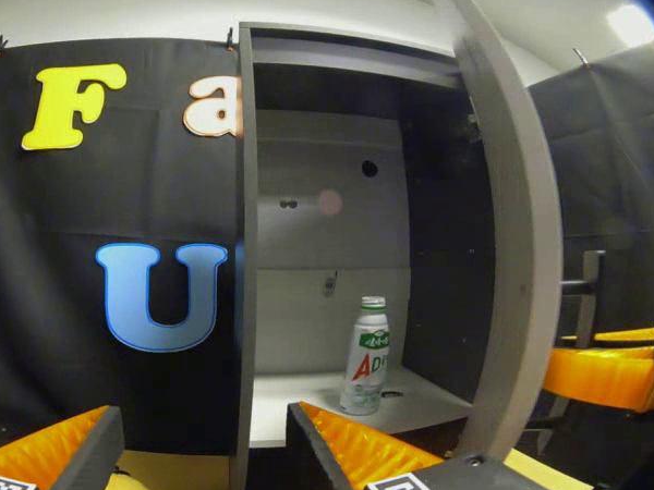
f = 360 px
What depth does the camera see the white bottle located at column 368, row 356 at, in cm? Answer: Roughly 50.2cm
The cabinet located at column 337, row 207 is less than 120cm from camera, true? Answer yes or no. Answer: Yes
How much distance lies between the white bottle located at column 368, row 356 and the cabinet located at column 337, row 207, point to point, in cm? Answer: Roughly 35.8cm
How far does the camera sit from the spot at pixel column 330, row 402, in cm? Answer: Roughly 53.5cm
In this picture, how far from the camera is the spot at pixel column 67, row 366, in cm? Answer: Roughly 63.1cm
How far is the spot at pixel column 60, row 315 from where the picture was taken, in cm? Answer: Roughly 64.0cm
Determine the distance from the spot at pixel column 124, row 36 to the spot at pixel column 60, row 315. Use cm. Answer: Roughly 98.0cm
